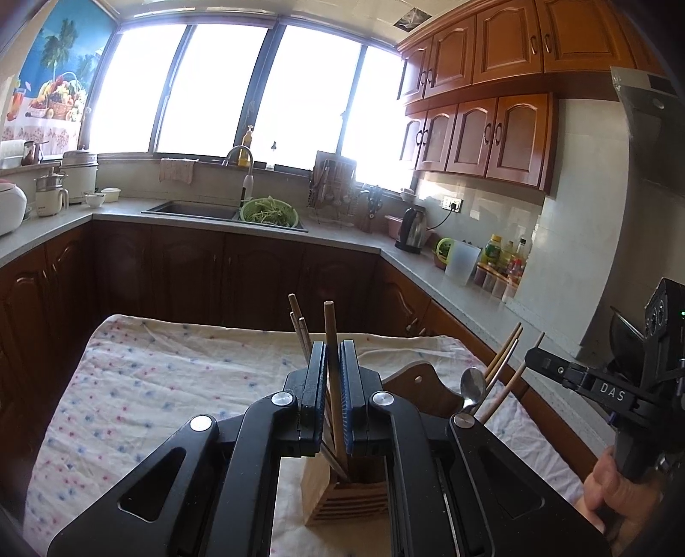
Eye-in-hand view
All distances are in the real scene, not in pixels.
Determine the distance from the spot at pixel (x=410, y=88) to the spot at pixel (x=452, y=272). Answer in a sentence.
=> Measured in 3D, the distance from the spot at pixel (x=410, y=88) to the spot at pixel (x=452, y=272) is 124.0 centimeters.
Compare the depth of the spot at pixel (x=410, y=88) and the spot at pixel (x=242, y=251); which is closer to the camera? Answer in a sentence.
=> Of the spot at pixel (x=410, y=88) and the spot at pixel (x=242, y=251), the lower depth value goes to the spot at pixel (x=242, y=251).
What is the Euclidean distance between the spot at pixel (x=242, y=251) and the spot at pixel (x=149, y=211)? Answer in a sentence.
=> distance from the spot at pixel (x=242, y=251) to the spot at pixel (x=149, y=211) is roughly 53.4 centimeters
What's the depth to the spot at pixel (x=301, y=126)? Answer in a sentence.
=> The spot at pixel (x=301, y=126) has a depth from the camera of 158.9 centimeters.
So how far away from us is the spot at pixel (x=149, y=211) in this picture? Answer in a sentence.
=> By my estimate, the spot at pixel (x=149, y=211) is 102.0 centimeters from the camera.
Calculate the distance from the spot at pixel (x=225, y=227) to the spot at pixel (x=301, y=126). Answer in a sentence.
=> The actual distance between the spot at pixel (x=225, y=227) and the spot at pixel (x=301, y=126) is close to 103.0 centimeters.
